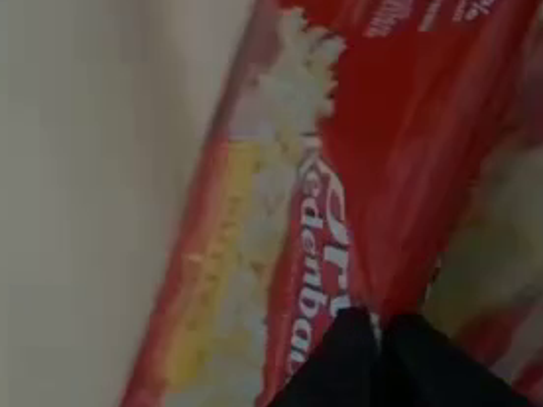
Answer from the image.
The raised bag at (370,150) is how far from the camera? 0.11 meters
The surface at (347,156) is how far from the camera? 0.12 meters
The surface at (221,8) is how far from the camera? 0.20 meters
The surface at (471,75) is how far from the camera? 0.11 meters
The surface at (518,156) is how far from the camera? 0.17 meters
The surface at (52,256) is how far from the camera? 0.21 meters
